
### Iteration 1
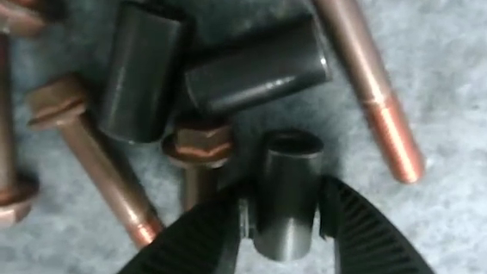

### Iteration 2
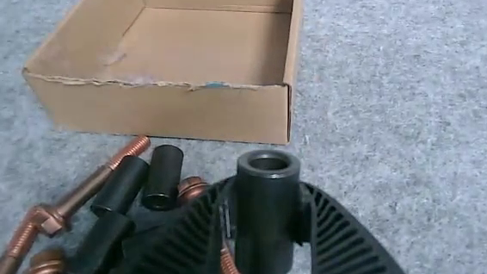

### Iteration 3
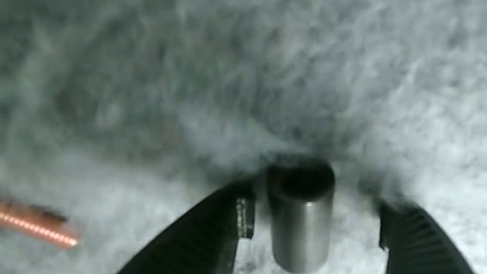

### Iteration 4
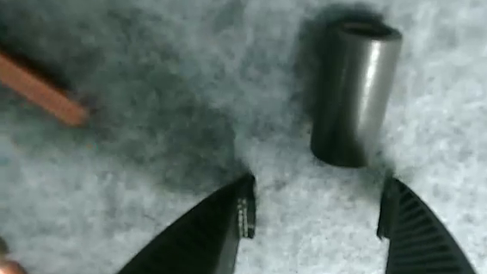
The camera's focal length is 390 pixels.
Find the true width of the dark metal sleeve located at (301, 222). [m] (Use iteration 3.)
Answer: 0.017 m.
